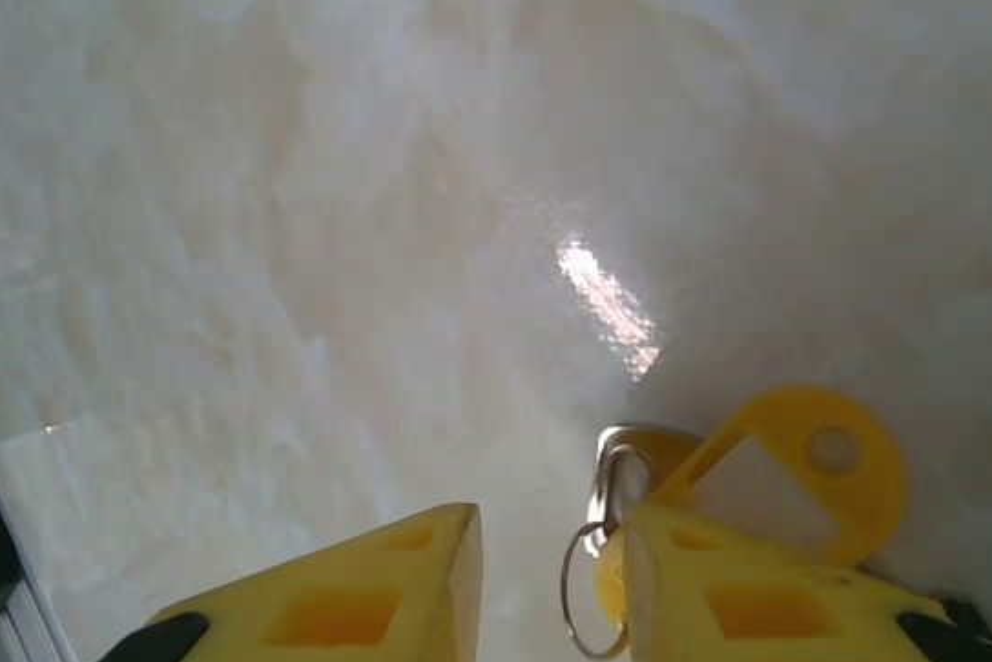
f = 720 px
Measured in the wrist cam image, the yellow tag @ column 805, row 460's vertical distance from the end effector's aim line is 0.5in up.
For alignment with the yellow tag @ column 805, row 460, the direction of travel is right.
The yellow tag @ column 805, row 460 has a depth from the camera of 3.4in.
